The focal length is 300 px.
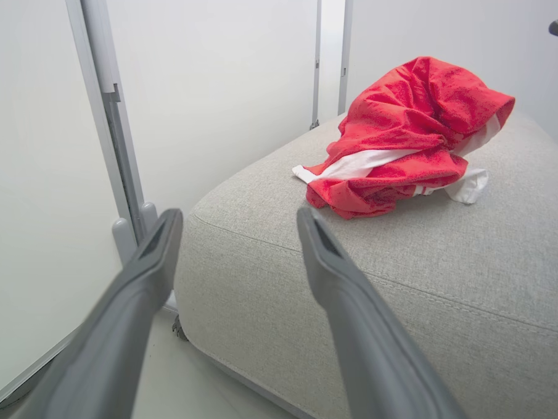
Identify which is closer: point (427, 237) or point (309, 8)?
point (427, 237)

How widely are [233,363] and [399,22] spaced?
133.8 centimetres

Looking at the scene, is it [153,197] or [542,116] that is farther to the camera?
[542,116]

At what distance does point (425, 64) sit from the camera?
36.5 centimetres

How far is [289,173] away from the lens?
0.479 m

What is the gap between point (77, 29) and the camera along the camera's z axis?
0.439 metres

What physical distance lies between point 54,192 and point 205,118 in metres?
0.425

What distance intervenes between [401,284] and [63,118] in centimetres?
53.8

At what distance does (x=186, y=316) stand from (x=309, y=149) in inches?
14.21

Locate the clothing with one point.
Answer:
(403, 136)

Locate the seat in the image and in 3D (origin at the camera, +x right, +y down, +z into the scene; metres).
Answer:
(500, 279), at (0.193, 0.061, 0.280)

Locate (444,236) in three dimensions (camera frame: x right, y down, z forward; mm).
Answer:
(167, 27, 322)

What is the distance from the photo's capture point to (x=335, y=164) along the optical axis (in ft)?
1.192

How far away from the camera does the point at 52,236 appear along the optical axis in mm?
472

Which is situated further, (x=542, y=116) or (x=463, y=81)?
(x=542, y=116)

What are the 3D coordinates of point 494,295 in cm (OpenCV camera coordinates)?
(18.3, 7.3, 27.3)

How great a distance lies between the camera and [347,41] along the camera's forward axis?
4.410ft

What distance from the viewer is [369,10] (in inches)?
48.64

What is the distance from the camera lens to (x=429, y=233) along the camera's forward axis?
328 millimetres
